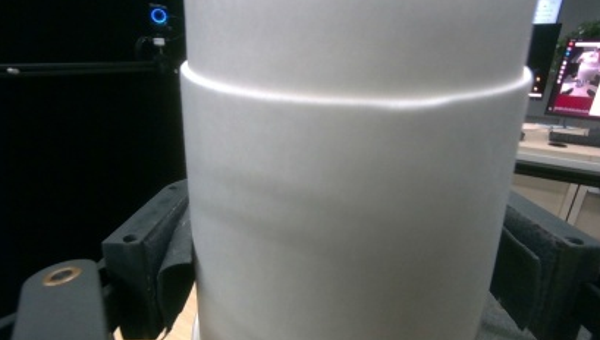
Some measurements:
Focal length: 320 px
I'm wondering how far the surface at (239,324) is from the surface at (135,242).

approx. 0.027 m

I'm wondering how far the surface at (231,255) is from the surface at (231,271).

approx. 0.004 m

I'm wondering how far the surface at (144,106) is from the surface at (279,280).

approx. 1.289 m

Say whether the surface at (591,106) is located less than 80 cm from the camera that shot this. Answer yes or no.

no

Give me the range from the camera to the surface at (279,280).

approx. 0.056 m

